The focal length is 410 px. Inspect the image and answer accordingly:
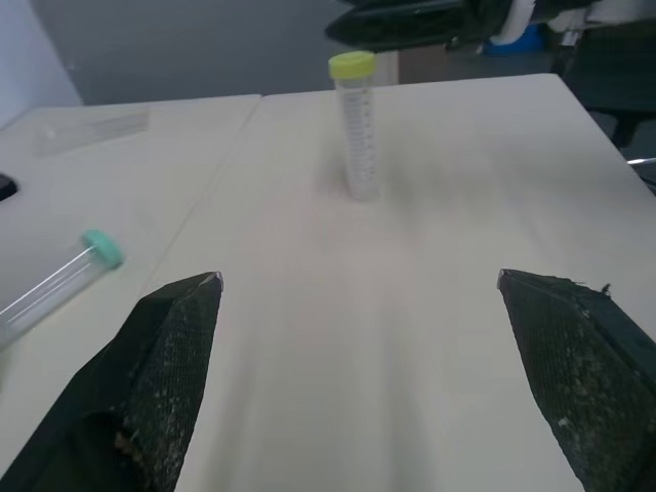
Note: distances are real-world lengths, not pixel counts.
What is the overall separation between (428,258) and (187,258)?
7.30 inches

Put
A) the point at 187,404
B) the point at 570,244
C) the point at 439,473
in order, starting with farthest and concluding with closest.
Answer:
the point at 570,244 → the point at 439,473 → the point at 187,404

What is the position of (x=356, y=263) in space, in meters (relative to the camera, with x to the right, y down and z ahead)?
(0.020, 0.011, 0.291)

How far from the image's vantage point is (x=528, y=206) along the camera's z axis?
0.314 meters

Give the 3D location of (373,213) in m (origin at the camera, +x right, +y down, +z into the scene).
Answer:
(0.037, -0.028, 0.331)

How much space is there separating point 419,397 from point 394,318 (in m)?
0.053

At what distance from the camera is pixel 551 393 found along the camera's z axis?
0.078 metres

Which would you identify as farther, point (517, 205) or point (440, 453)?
point (517, 205)

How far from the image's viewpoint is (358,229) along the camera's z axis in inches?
12.57

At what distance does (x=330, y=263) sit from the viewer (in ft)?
0.967

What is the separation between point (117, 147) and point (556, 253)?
1.619 feet

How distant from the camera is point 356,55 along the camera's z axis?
28.6 centimetres

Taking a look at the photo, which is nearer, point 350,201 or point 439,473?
point 439,473

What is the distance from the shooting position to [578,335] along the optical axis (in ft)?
0.231

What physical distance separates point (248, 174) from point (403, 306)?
0.749ft

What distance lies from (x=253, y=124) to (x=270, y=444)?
401 millimetres

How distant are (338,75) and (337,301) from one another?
0.525 feet

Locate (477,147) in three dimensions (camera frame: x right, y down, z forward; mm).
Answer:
(145, -98, 391)

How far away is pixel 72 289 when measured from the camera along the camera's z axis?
300 mm

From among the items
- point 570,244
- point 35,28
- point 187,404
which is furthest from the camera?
point 35,28

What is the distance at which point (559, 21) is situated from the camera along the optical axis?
8.86 inches

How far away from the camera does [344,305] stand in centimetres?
26.4

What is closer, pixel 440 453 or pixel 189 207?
pixel 440 453
